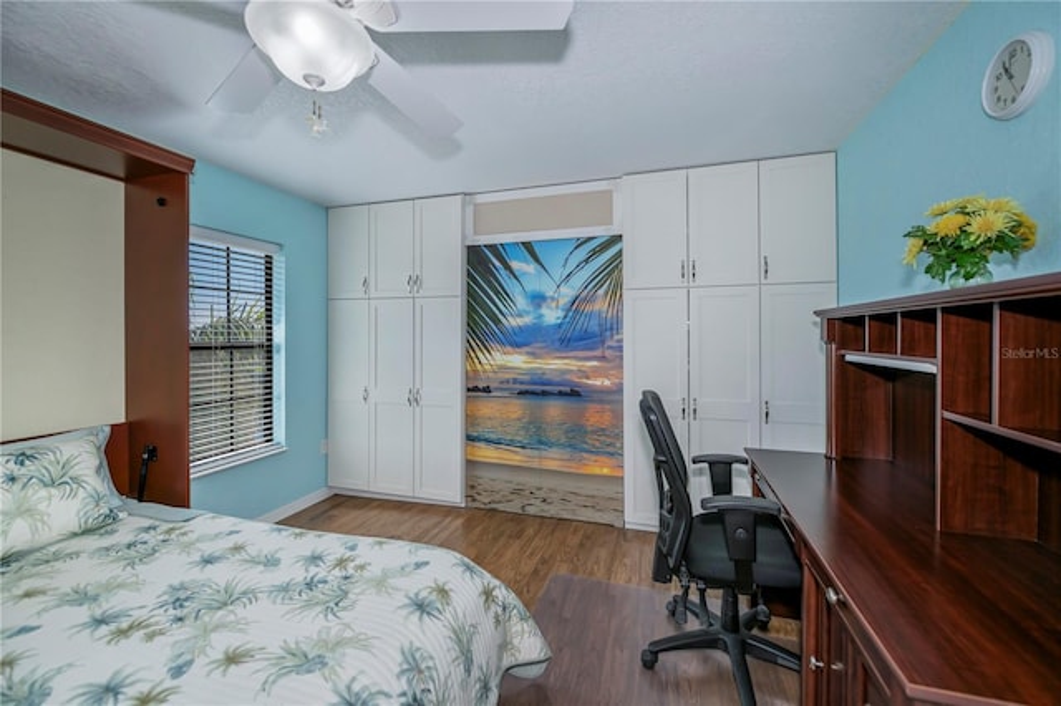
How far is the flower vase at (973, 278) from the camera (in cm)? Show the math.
Opposite edges: (947, 281), (993, 273)
Physical size ≈ 14.4 cm
Apparent size = √((993 - 947)² + (281 - 273)²) = 47 px
Focal length ≈ 430 px
Distance from the camera = focal length · physical size / apparent size = 430 · 14.4 / 47 = 131.7 cm
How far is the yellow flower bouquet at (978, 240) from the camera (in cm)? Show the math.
Opposite edges: (904, 250), (1037, 228)
Physical size ≈ 40.2 cm
Apparent size = √((1037 - 904)² + (250 - 228)²) = 135 px
Distance from the camera = focal length · physical size / apparent size = 430 · 40.2 / 135 = 128.0 cm
